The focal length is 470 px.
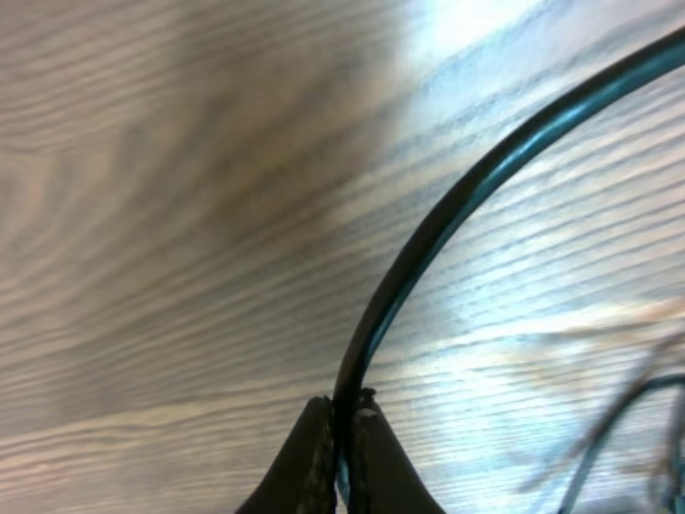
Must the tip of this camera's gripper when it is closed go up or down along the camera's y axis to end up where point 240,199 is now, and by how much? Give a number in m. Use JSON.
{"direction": "up", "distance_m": 0.056}

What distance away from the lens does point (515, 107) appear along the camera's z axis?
159 millimetres

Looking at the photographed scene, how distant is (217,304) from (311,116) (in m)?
0.09

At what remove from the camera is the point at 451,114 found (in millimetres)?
162

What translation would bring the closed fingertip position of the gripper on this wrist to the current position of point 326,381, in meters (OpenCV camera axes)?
(-0.008, 0.023, 0.117)

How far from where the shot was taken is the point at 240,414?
0.23 metres

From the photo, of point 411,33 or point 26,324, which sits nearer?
point 411,33

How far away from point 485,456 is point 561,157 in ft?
0.48

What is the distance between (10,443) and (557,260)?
0.28 metres

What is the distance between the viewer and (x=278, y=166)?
17.4cm

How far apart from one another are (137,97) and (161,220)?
47mm

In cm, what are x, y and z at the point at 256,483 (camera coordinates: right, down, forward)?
(-4.5, 11.9, 24.3)

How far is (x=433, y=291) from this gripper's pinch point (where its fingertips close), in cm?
10.4

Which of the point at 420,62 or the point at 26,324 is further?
the point at 26,324

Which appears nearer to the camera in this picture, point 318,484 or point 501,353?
point 318,484

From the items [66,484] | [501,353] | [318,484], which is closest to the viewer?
[318,484]

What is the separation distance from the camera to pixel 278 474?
0.210ft

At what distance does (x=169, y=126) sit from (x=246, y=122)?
0.03 meters

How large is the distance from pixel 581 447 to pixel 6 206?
276 mm

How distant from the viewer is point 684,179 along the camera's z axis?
0.539ft

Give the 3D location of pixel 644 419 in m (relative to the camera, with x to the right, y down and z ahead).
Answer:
(0.138, 0.074, 0.208)

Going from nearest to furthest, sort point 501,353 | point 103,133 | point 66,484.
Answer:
1. point 103,133
2. point 501,353
3. point 66,484

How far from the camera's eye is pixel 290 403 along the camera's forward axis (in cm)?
22.0

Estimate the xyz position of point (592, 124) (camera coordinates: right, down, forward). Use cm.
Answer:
(8.7, -4.6, 15.9)

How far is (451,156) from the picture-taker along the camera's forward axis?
168 millimetres

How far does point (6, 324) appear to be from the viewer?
214 mm

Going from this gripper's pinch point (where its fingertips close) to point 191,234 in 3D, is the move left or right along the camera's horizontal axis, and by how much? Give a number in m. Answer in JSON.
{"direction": "left", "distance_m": 0.061}
